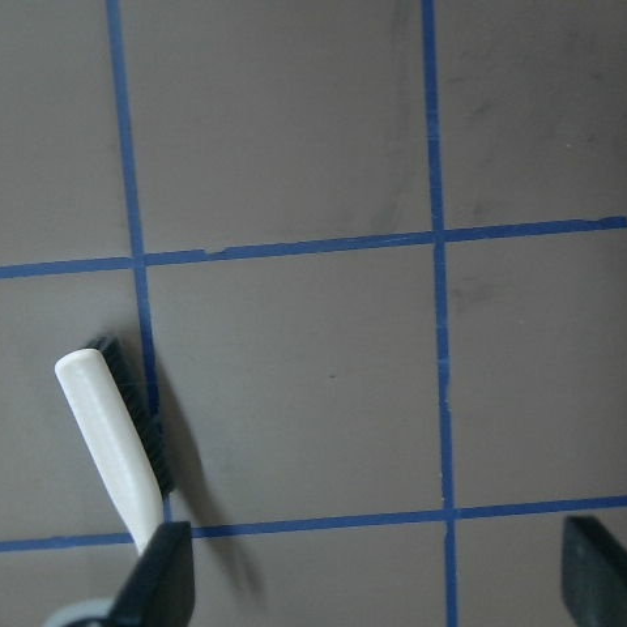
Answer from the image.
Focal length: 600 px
- How far must I push the gripper forward so the fingertips line up with the white brush handle at (84, 375)? A rough figure will do.
- 288 millimetres along the approach axis.
- Do you need to move left to be aligned with the white brush handle at (84, 375)? Write 1 for yes and 0 for no.
- 1
